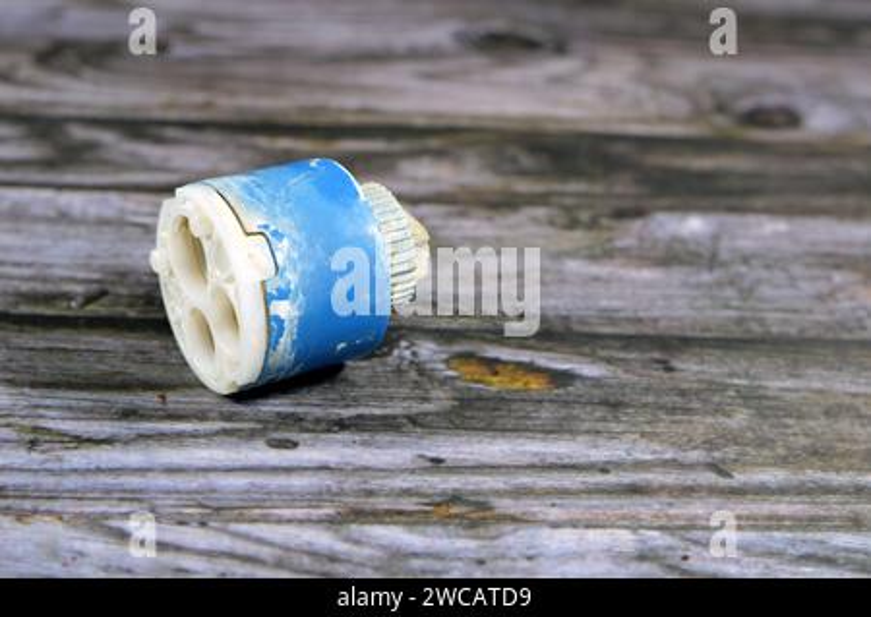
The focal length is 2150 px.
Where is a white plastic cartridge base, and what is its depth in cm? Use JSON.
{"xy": [213, 287], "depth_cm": 35.6}
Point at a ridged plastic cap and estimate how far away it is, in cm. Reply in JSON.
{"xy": [399, 242], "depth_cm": 36.4}
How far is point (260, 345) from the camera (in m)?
0.35
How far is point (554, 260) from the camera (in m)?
0.43
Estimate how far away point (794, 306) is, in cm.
41.2
